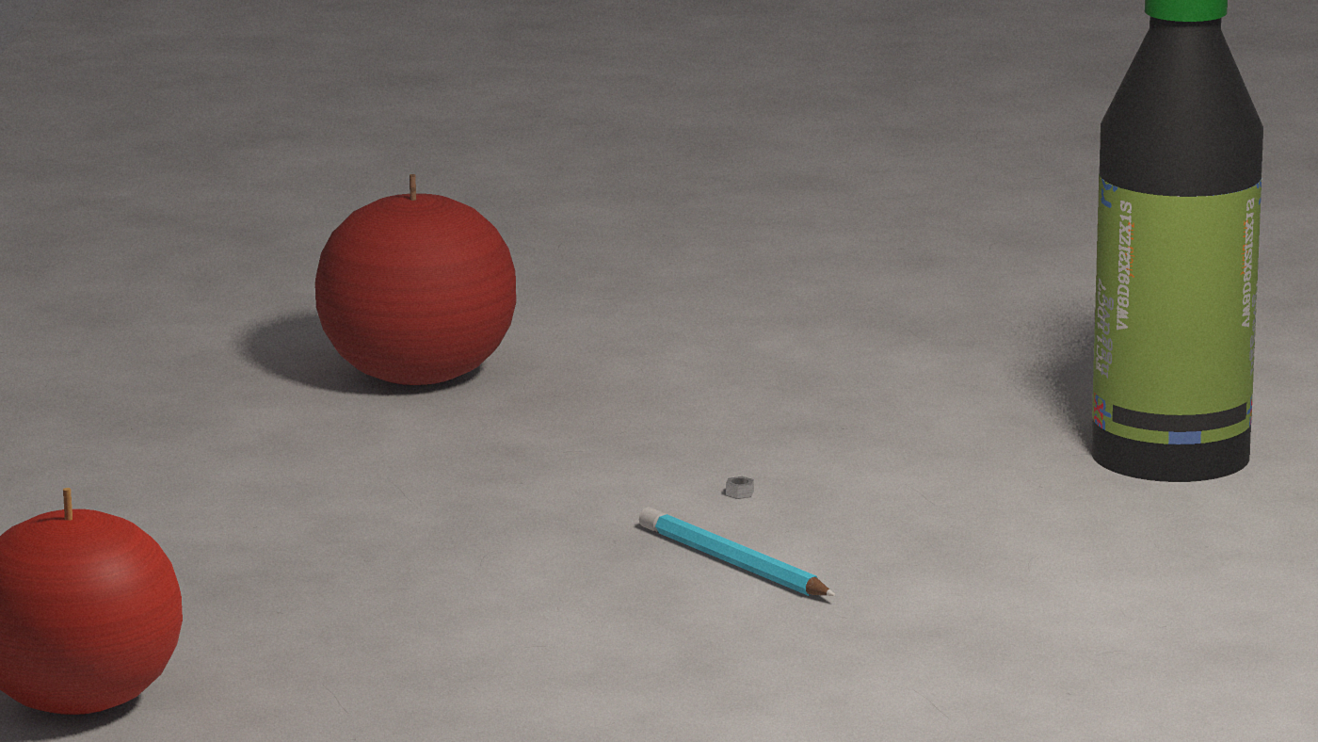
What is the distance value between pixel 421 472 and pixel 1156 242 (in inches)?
11.32

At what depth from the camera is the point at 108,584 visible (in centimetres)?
120.8

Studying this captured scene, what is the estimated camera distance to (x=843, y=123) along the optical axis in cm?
192.6

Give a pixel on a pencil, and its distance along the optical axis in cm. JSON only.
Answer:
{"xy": [733, 553], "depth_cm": 135.2}

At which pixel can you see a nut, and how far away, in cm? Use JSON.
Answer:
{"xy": [739, 487], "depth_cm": 141.7}

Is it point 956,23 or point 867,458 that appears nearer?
point 867,458

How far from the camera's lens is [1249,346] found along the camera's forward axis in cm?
143.1

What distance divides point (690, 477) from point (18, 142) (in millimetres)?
590

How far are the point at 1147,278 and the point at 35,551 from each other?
0.434m

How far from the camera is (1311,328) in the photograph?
160.5 cm

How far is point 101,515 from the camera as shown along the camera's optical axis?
1.233 meters

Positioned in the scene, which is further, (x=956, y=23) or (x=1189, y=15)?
(x=956, y=23)

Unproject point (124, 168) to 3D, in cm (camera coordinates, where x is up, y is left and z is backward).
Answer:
(9.8, 25.8, -186.0)

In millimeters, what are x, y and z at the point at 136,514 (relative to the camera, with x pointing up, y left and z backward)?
(-53, 191, -1410)

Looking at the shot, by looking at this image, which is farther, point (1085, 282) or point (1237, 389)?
point (1085, 282)

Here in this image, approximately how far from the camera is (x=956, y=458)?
145.9 cm

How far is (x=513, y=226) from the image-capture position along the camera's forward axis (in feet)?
5.771

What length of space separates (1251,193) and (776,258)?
0.342m

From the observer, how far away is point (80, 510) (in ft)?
4.058
